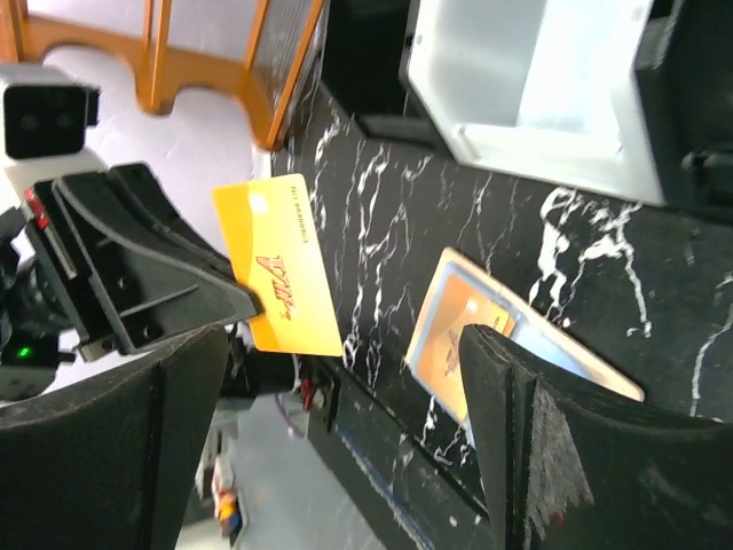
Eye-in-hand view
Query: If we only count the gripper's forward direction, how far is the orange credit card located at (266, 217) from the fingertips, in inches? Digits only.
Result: 2.7
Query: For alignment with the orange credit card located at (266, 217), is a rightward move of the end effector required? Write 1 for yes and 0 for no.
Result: 0
